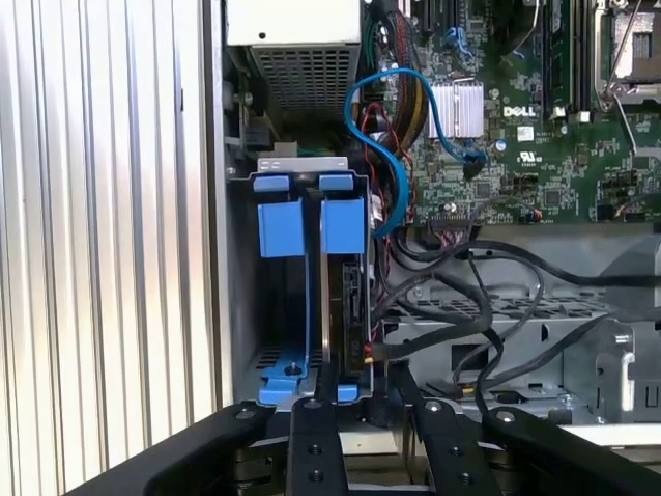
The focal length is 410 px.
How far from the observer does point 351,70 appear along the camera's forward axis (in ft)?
0.72

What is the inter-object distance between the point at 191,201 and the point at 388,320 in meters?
0.20

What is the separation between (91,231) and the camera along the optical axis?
1.128ft

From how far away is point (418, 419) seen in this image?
0.11 metres

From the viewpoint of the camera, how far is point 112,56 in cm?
34.3

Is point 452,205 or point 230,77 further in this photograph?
point 452,205

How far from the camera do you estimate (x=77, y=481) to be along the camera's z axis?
345 millimetres

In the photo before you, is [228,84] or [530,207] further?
[530,207]

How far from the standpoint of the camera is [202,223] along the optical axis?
1.143 feet

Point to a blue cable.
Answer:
(398,177)

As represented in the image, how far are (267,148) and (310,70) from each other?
0.152 feet

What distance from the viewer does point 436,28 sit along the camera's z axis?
328 mm

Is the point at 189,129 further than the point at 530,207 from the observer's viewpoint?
Yes

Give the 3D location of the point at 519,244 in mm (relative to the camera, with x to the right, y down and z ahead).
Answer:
(161, -3, 349)

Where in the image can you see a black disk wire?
(414, 310)

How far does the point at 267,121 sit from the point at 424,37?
0.17 metres

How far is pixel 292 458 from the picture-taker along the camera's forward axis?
0.09 meters

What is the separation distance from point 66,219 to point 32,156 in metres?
0.06

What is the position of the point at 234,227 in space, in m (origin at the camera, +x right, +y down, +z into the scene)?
(-0.047, -0.010, 0.202)
